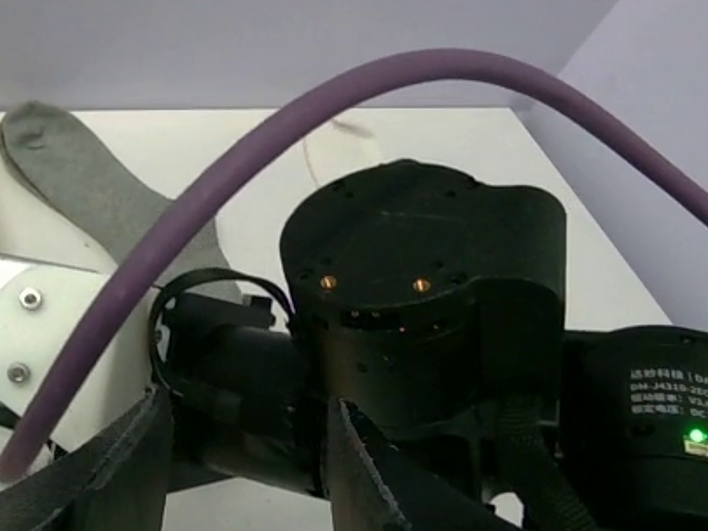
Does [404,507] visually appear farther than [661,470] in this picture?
No

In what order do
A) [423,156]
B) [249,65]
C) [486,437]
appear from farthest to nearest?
1. [423,156]
2. [249,65]
3. [486,437]

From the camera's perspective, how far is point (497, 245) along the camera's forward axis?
0.162m

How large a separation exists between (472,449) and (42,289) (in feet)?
0.409

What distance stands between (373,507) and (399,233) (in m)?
0.092

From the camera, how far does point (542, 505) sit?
0.177m

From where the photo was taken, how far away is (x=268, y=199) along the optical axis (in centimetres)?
62.7

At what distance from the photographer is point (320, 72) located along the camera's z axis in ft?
2.314

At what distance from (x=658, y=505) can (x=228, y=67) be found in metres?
0.554

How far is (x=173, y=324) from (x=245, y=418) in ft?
0.137

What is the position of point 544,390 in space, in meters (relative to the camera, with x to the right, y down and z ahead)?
(0.048, 0.032, 0.179)

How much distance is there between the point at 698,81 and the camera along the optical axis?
0.803 m

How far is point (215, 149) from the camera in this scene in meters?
0.637

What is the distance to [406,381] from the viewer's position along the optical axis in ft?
0.562

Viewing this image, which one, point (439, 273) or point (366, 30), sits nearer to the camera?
point (439, 273)

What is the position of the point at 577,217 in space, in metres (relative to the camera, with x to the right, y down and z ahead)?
(0.262, -0.055, 0.851)

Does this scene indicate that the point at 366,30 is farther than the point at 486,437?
Yes

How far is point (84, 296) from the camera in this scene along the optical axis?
0.584ft

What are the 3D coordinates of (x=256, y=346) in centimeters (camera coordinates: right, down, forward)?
(-3.4, 2.8, 23.7)

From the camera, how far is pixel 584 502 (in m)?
0.194

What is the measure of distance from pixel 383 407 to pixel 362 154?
0.559 m

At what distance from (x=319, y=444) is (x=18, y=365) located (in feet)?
0.321

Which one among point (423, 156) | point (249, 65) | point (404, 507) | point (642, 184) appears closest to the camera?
point (404, 507)
